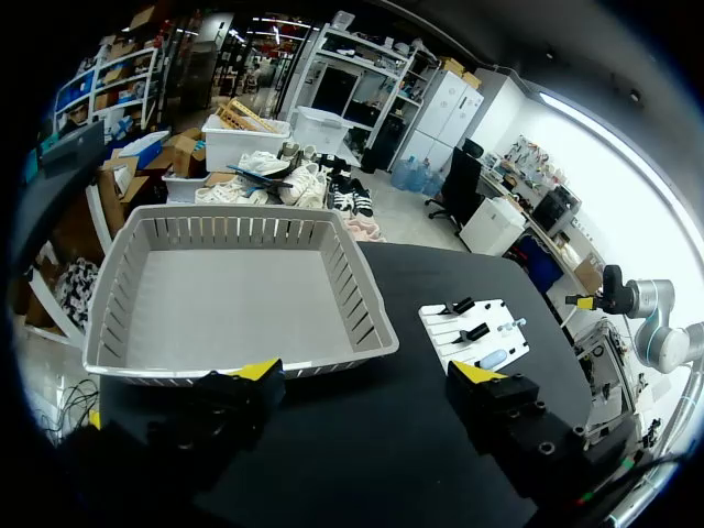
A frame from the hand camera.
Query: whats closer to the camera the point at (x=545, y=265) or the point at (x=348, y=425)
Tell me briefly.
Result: The point at (x=348, y=425), it seems.
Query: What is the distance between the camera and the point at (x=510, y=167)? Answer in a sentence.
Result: I'd estimate 2.87m.
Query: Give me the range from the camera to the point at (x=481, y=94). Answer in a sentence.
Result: I'd estimate 2.54m.
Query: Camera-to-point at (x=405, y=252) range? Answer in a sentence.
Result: It's about 0.51m away.
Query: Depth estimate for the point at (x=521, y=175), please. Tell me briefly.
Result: Maybe 2.71m.
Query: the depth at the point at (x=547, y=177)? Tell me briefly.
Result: About 2.36m.
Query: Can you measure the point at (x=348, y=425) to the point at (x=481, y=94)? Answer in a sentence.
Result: I get 4.32m.
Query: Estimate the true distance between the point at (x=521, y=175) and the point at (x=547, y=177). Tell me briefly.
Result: ~0.44m
